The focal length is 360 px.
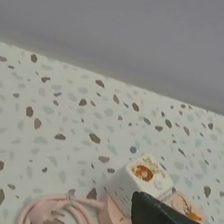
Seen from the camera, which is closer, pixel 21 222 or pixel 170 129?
pixel 21 222

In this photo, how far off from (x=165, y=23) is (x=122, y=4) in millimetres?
88

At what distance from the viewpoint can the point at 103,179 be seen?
54.0cm

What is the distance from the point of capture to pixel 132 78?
0.725m

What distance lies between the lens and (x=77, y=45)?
0.665 metres

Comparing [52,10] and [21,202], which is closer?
[21,202]

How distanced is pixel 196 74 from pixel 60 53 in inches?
10.78

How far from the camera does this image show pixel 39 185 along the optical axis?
18.71 inches

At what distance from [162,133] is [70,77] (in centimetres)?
19.2

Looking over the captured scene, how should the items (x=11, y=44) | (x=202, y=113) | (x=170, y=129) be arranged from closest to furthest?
(x=11, y=44) → (x=170, y=129) → (x=202, y=113)

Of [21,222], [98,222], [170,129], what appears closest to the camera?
[21,222]

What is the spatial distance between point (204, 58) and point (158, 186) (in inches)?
13.52

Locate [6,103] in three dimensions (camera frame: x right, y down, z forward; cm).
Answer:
(-15.7, -1.3, 52.9)

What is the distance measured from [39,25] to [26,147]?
233 mm

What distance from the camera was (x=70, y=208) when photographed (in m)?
0.474

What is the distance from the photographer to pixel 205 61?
0.731 metres

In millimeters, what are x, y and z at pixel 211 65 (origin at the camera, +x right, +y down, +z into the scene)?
(184, -87, 739)

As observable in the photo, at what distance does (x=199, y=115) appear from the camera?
0.767m

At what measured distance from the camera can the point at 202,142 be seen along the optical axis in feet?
2.359

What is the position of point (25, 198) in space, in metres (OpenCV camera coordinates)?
(-0.111, 0.112, 0.453)

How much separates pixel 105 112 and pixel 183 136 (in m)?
0.164

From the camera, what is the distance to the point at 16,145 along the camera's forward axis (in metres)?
0.493

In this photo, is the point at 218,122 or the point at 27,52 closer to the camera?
the point at 27,52
